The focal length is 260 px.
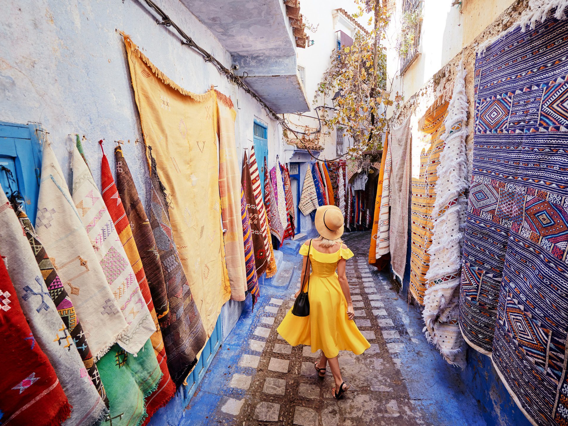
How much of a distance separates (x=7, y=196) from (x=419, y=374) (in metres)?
3.11

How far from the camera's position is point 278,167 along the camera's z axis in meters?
5.76

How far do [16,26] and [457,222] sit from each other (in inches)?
104

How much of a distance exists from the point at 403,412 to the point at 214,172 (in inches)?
103

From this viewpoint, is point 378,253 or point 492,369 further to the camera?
point 378,253

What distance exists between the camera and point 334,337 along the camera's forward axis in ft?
7.80

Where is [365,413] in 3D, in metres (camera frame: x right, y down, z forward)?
(0.67, 1.64, 2.12)

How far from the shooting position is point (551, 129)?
3.67 ft

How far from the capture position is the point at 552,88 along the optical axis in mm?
1123

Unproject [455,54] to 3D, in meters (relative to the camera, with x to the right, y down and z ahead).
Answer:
(1.65, -1.51, 2.42)

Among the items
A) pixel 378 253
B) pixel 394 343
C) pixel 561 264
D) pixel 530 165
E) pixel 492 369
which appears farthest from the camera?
pixel 378 253

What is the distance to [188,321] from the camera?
1.74m

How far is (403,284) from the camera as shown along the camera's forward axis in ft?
13.1

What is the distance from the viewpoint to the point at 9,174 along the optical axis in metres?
0.90

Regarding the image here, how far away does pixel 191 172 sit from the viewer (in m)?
2.06

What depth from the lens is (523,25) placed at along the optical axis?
1.28 m

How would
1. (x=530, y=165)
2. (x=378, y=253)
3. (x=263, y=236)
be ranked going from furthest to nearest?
(x=378, y=253) → (x=263, y=236) → (x=530, y=165)

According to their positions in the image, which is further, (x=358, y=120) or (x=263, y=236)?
(x=358, y=120)

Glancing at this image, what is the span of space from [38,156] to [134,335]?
0.81m

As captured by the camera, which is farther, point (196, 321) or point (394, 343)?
point (394, 343)

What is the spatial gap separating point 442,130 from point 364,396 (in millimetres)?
2548

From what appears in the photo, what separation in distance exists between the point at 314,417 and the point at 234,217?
192cm

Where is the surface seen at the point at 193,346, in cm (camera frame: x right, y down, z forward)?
(-59, 88, 177)
